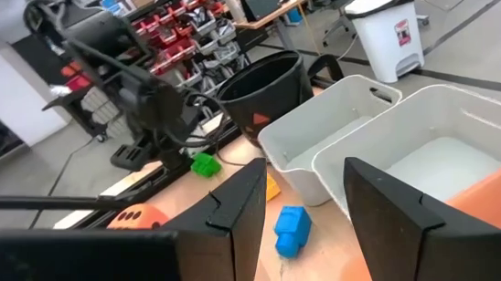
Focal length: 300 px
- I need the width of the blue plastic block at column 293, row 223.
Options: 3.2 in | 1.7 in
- 1.7 in
